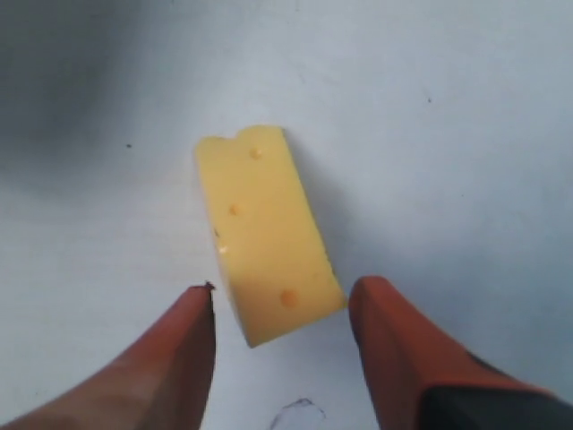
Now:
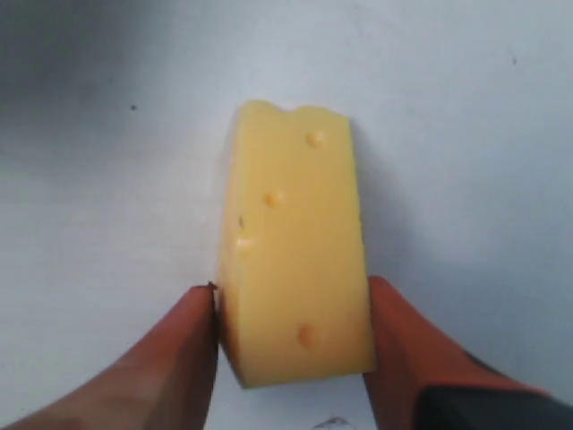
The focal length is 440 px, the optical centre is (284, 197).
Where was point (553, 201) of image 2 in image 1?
[473, 210]
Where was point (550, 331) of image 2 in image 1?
[482, 321]
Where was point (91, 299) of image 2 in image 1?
[97, 299]
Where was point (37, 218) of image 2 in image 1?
[54, 234]
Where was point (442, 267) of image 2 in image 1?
[385, 267]
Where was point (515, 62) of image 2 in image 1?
[430, 102]
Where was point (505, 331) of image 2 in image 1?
[443, 321]
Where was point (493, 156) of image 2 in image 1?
[420, 175]
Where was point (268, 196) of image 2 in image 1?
[233, 211]
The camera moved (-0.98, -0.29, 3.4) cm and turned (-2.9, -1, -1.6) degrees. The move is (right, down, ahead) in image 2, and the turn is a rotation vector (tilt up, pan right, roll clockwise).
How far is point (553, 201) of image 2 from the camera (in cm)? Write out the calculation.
Same point in image 1: (473, 210)
Lens distortion: small
Without the rotation = (473, 210) rotated by (2.9, 1, 1.6) degrees = (482, 193)
Disparity in x = 482 - 553 = -71 px
Pixels from centre = 482 - 284 = 198 px
Depth = (focal length * move right - pixels from centre * move ahead) / disparity = (440 * (-0.98) - 198 * 3.4) / (-71) = (-431.2 - 673.2) / (-71) = -1104.4 / (-71) = 15.6 cm
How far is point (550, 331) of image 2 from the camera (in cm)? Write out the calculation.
Same point in image 1: (482, 321)
Lens distortion: small
Without the rotation = (482, 321) rotated by (2.9, 1, 1.6) degrees = (485, 304)
Disparity in x = 485 - 550 = -65 px
Pixels from centre = 485 - 284 = 201 px
Depth = (focal length * move right - pixels from centre * move ahead) / disparity = (440 * (-0.98) - 201 * 3.4) / (-65) = (-431.2 - 683.4) / (-65) = -1114.6 / (-65) = 17.1 cm
